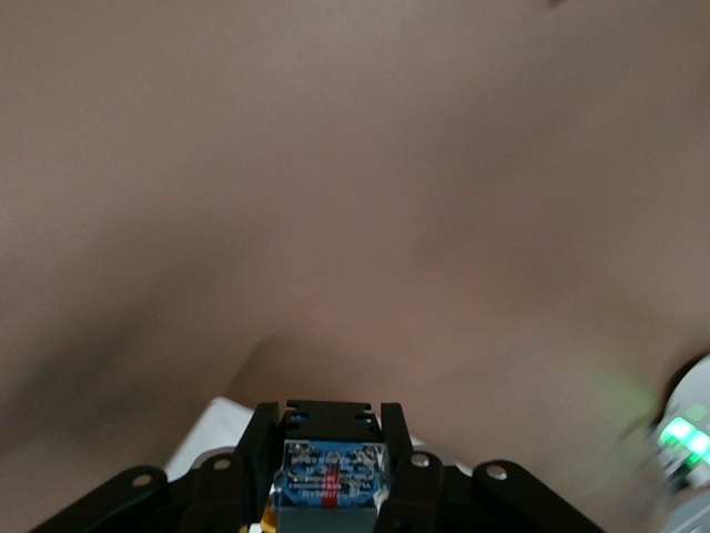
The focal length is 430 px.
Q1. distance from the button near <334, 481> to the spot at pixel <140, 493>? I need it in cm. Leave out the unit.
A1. 5.8

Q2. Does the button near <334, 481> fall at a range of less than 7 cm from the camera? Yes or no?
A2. no

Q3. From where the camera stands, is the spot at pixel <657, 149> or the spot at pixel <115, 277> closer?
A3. spot at pixel <115, 277>

